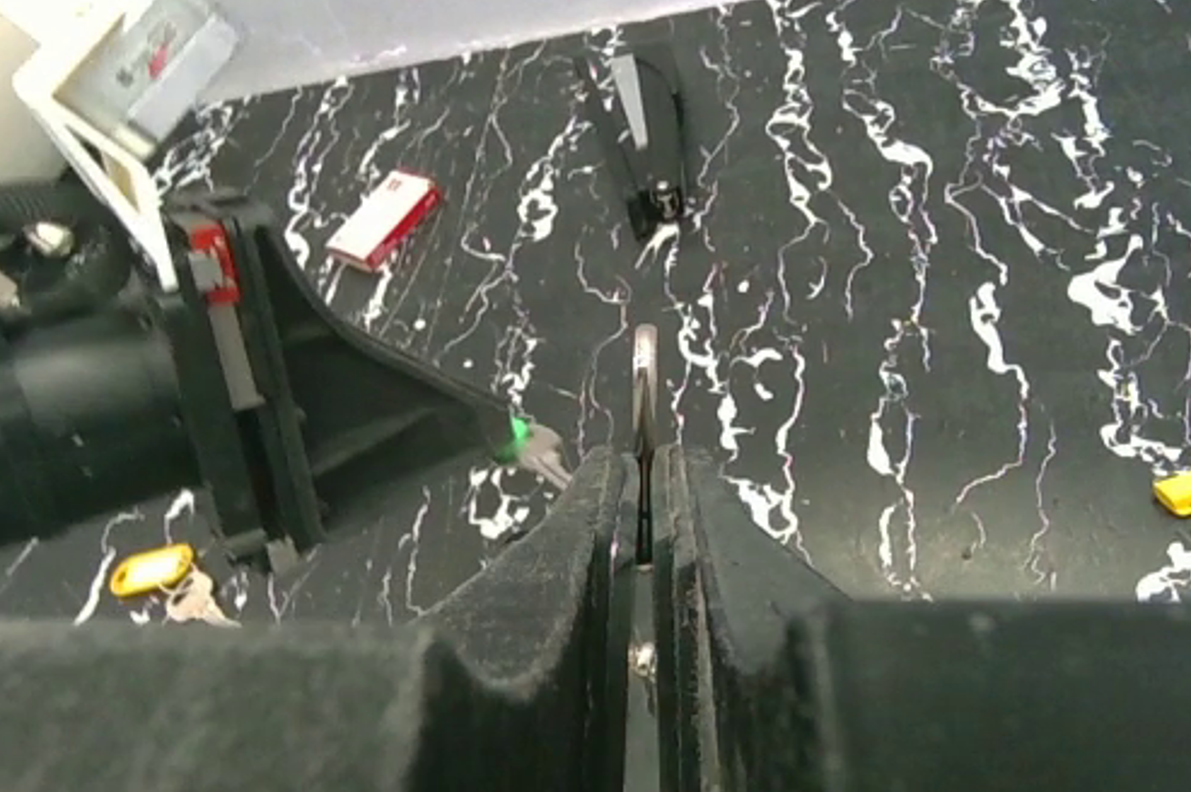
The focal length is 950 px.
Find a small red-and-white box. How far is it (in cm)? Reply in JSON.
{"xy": [404, 199], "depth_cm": 60.1}
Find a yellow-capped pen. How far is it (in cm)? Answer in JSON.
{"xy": [1187, 493], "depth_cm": 37.0}
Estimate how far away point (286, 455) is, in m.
0.260
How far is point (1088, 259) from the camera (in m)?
0.457
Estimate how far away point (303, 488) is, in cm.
26.6
